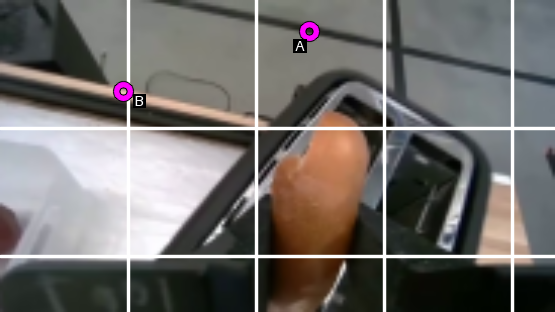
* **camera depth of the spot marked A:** 185.2 cm
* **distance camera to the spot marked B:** 37.1 cm
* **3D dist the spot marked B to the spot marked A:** 170.5 cm
